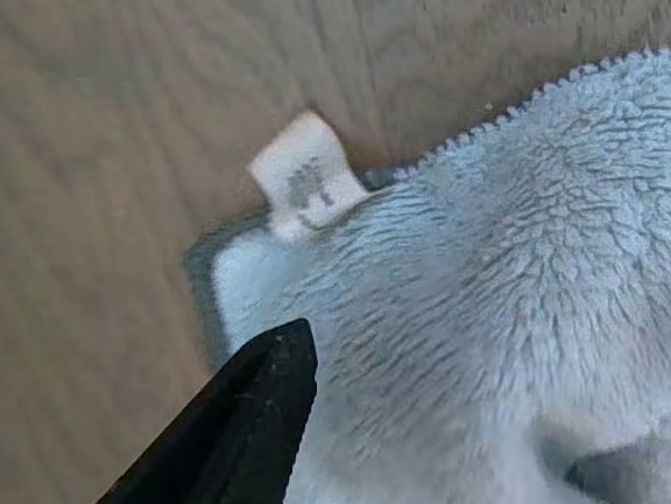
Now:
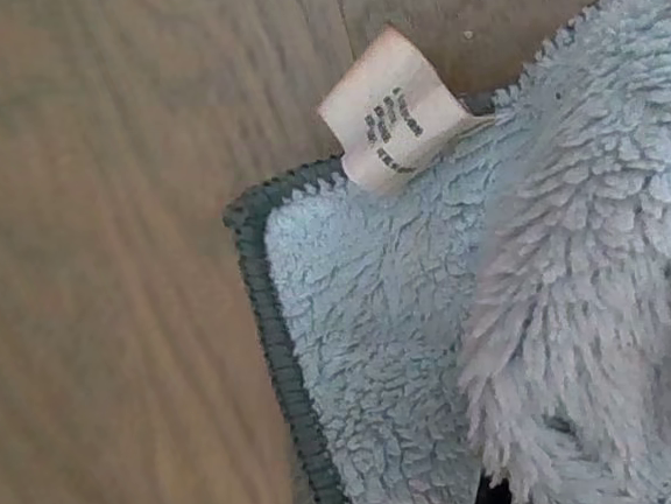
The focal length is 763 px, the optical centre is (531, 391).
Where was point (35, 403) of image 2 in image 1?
[83, 428]
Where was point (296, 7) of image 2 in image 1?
[335, 83]
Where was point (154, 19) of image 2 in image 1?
[206, 91]
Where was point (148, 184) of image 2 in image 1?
[195, 236]
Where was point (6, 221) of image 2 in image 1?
[64, 266]
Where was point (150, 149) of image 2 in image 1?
[198, 205]
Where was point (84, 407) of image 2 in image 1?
[128, 433]
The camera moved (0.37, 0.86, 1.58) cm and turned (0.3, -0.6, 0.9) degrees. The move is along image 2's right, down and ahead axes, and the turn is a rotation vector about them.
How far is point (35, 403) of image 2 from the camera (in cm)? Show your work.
Match in image 1: (83, 428)
Lens distortion: small
With the camera's turn undone = (83, 428) rotated by (-0.3, 0.6, -0.9) degrees = (94, 439)
Disparity in x = 94 - 35 = 59 px
Pixels from centre = 94 - 531 = -437 px
Depth = (focal length * move right - pixels from centre * move ahead) / disparity = (763 * 0.37 - (-437) * 1.58) / 59 = (282.31 - (-690.46)) / 59 = 972.77 / 59 = 16.5 cm
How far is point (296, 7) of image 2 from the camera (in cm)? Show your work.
Match in image 1: (335, 83)
Lens distortion: small
With the camera's turn undone = (335, 83) rotated by (-0.3, 0.6, -0.9) degrees = (339, 91)
Disparity in y = 91 - 7 = 84 px
Pixels from centre = 91 - 391 = -300 px
Depth = (focal length * move down - pixels from centre * move ahead) / disparity = (763 * 0.86 - (-300) * 1.58) / 84 = (656.18 - (-474)) / 84 = 1130.18 / 84 = 13.5 cm
